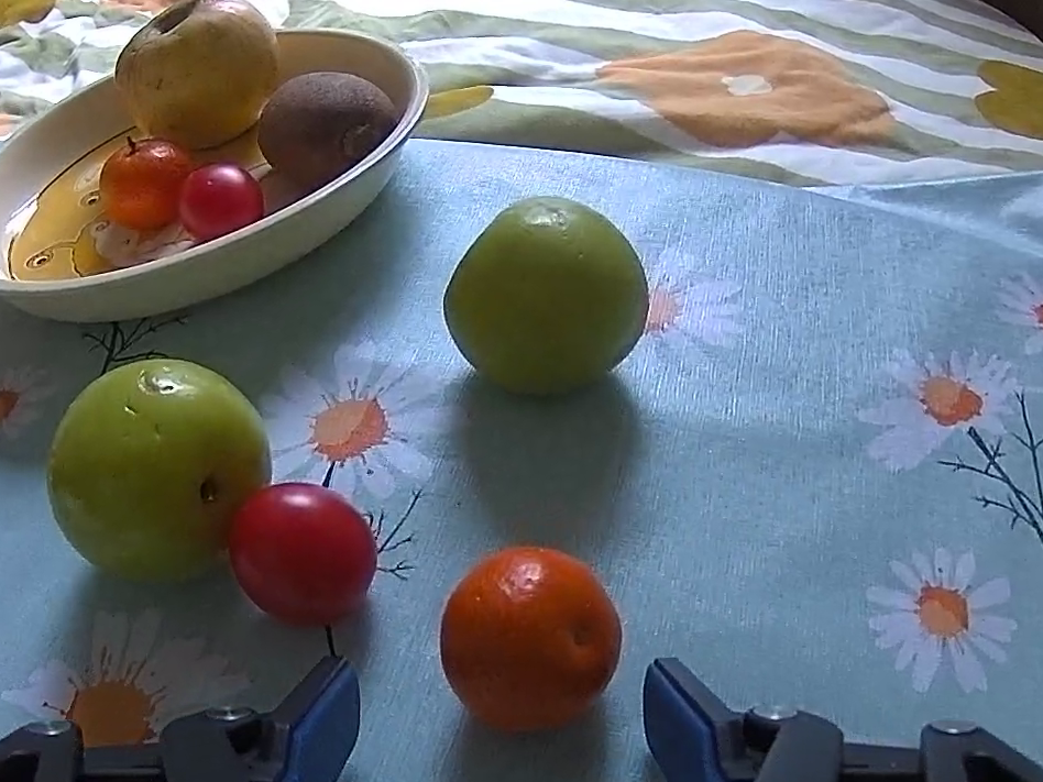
Tell me how wide the red tomato is. Answer in mm. Roughly is fine.

Approximately 33 millimeters.

How far away does the cream bowl sit from the point where this was shot? Answer in mm. Roughly is fine.

Approximately 227 millimeters.

Looking at this photo, what's the depth of the small mandarin? Answer in mm. Roughly is fine.

Approximately 149 millimeters.

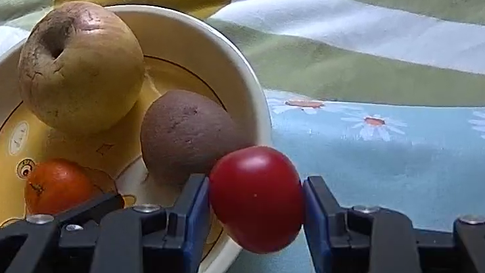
How far away does the red tomato sit from the point where this was shot? Answer in mm. Roughly is fine.

Approximately 129 millimeters.

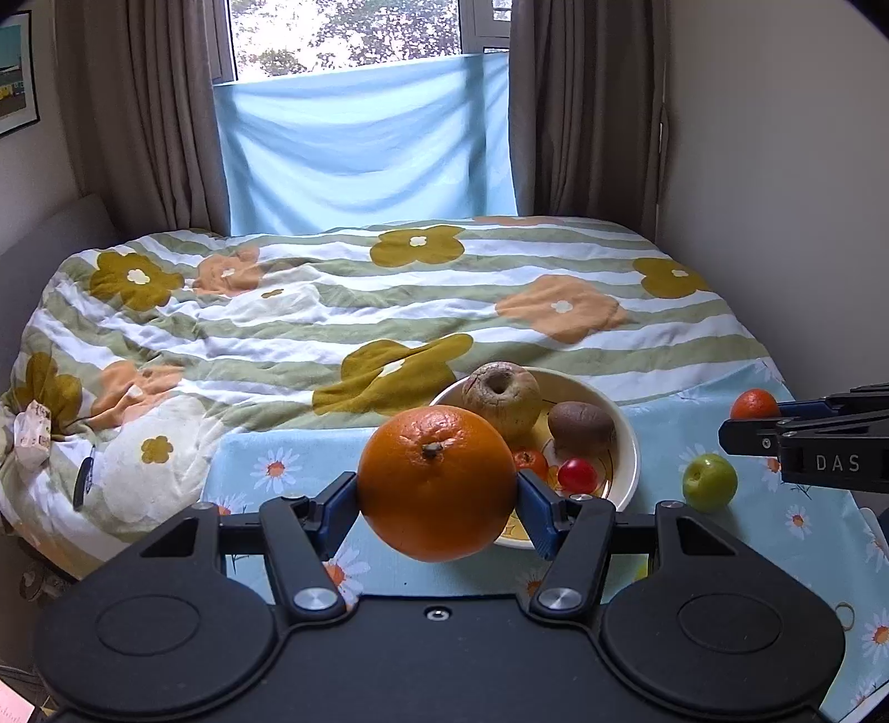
How far away does the large orange sit from the point where this was shot? Answer in mm. Roughly is fine.

Approximately 125 millimeters.

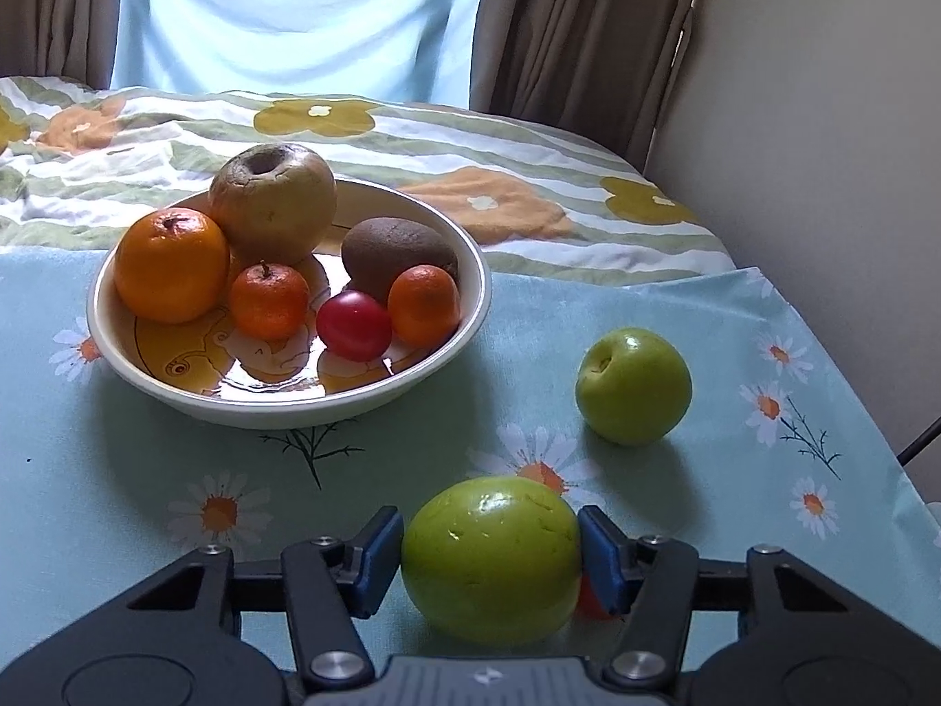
How far away does the held green apple at 491,557 sit from the point where this was shot? Answer in mm. Roughly is fine.

Approximately 117 millimeters.

